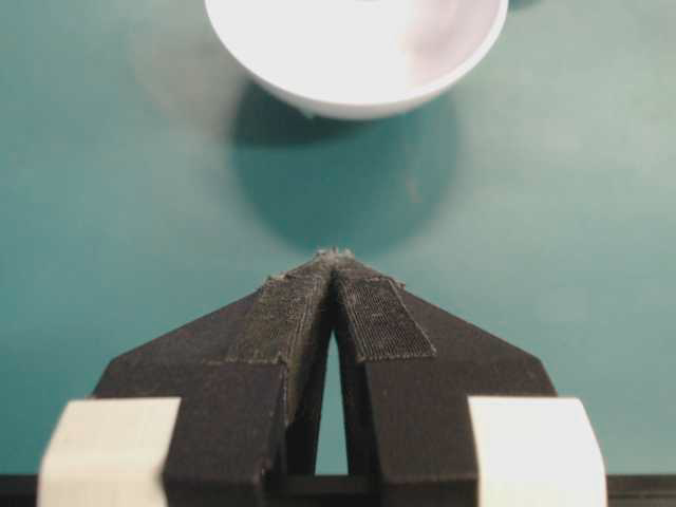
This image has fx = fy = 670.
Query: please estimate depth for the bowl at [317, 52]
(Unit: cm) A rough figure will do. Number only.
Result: 31
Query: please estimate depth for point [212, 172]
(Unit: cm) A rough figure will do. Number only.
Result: 29
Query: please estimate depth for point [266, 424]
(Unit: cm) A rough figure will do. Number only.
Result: 7
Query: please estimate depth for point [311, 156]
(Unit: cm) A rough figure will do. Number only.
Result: 29
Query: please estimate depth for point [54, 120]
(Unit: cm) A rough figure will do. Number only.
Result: 30
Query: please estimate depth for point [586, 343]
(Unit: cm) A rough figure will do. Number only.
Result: 25
